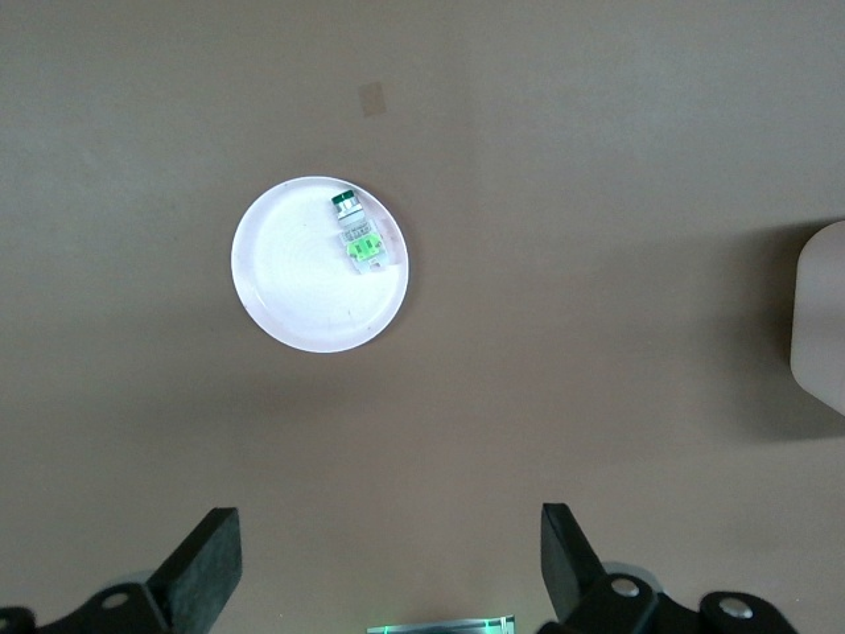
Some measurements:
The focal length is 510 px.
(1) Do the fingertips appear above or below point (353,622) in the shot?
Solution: above
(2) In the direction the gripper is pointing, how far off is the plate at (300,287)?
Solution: 15.6in
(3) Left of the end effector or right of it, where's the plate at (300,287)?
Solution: left
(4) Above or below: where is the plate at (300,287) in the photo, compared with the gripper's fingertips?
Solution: above
